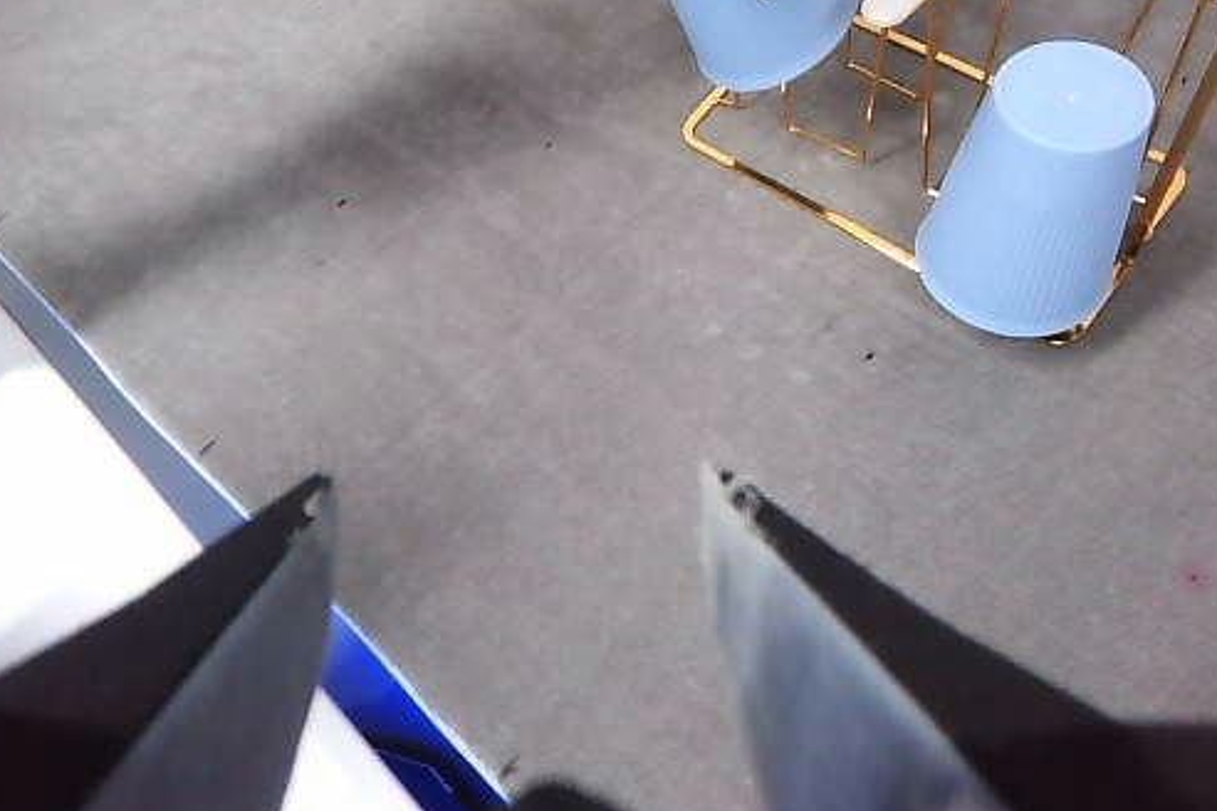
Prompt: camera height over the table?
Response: 487 mm

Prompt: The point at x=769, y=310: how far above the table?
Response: 0 mm

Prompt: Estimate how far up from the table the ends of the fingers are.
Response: 368 mm

